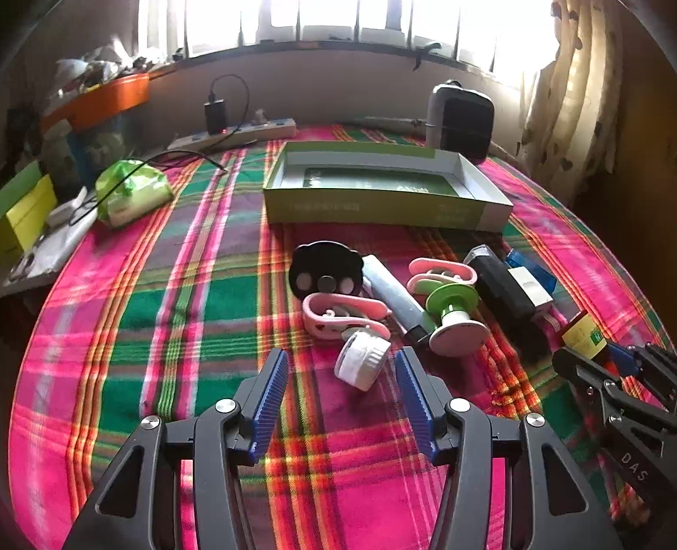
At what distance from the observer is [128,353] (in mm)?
131

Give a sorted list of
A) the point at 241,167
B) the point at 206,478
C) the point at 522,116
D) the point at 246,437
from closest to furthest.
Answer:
the point at 206,478
the point at 246,437
the point at 241,167
the point at 522,116

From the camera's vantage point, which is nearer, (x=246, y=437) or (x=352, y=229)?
(x=246, y=437)

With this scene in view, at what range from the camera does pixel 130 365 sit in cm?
12.5

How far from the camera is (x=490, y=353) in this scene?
14.3 centimetres

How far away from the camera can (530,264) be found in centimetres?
18.6

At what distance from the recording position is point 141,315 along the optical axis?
0.504 ft

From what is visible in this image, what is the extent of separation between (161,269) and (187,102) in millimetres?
554

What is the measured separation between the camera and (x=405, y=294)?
16.3 centimetres

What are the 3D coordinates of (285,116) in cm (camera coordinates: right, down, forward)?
(-12.9, -38.5, 55.6)

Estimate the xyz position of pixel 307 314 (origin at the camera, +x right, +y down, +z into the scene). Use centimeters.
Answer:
(-1.7, 2.1, 14.1)

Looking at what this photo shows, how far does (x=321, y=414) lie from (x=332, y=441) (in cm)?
1.5

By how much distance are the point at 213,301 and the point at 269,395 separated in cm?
10.5

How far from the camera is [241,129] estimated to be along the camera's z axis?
0.432 meters

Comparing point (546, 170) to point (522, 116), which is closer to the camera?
point (522, 116)

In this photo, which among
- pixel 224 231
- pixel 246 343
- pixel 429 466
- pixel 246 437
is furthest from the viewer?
pixel 224 231

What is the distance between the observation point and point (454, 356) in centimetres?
13.9

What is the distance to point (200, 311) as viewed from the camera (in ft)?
0.525

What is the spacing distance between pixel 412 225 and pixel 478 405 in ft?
0.543

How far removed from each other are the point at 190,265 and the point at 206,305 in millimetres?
51

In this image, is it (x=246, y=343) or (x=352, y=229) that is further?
(x=352, y=229)

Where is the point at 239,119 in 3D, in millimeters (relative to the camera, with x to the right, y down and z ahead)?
(-239, -380, 537)

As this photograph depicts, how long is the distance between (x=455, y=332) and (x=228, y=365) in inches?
4.89
